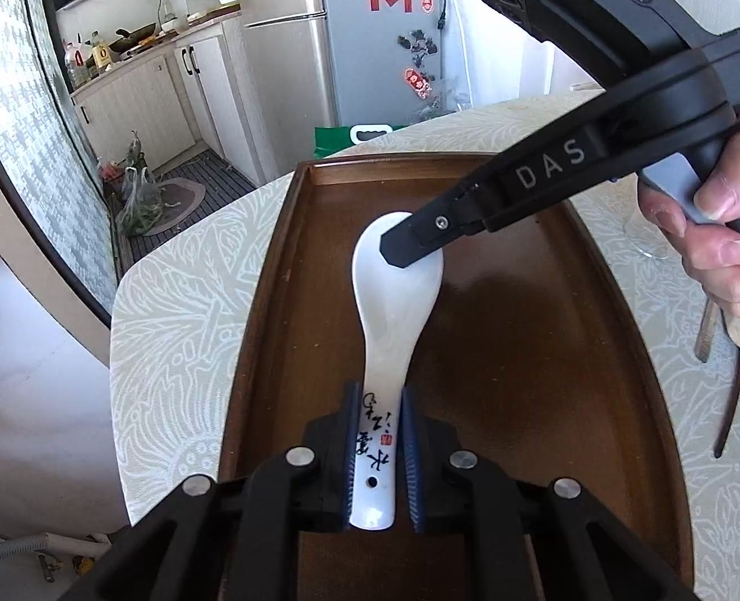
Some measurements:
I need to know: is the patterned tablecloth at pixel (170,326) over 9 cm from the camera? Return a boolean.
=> true
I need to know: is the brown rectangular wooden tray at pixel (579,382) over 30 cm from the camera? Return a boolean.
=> false
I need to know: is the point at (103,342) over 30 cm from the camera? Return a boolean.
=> true
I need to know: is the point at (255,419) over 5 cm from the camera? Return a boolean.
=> true
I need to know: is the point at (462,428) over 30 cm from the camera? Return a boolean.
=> false
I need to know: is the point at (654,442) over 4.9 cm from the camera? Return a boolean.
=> true
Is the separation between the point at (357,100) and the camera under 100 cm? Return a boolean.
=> true
